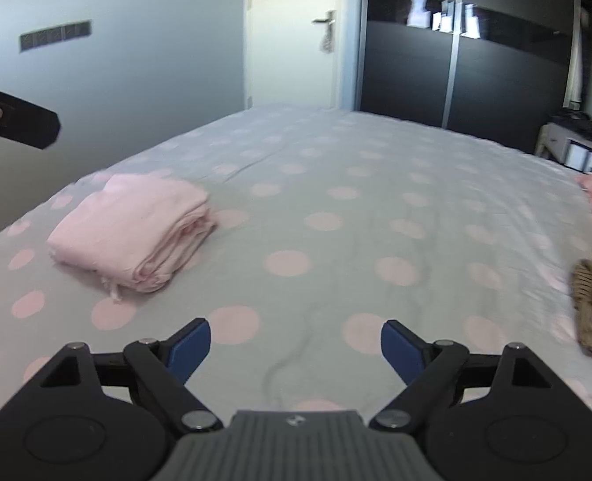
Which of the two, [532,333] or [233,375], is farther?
[532,333]

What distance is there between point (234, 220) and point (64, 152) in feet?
4.571

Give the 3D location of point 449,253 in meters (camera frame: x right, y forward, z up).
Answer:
(0.298, 0.590, -0.024)

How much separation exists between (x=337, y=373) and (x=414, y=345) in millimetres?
304

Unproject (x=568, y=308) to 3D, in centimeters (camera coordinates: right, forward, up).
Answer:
(51.1, 45.0, -12.6)

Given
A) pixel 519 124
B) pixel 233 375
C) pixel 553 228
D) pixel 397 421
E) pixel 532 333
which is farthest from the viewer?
pixel 519 124

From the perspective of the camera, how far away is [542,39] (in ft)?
4.939

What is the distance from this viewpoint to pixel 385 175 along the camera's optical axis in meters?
0.883

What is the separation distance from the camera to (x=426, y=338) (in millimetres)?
421

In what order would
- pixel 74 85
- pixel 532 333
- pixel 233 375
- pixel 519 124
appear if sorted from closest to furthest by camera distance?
pixel 233 375
pixel 532 333
pixel 74 85
pixel 519 124

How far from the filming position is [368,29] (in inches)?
82.29

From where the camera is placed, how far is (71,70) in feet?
4.069

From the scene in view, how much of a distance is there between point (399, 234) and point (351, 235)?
101mm

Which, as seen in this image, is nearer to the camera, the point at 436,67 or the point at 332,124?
the point at 332,124

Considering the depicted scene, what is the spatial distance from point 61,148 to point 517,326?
1.950m

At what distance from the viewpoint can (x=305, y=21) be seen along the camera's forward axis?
2202 mm

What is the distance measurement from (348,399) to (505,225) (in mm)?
614

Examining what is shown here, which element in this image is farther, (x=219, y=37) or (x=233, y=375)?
(x=219, y=37)

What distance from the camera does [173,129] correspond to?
212.0 cm

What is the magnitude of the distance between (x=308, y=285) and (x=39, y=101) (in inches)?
63.87

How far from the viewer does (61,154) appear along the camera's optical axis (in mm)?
1377

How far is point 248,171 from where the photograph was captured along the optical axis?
872 millimetres

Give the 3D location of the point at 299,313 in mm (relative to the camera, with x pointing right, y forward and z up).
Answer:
(5, 455, -103)
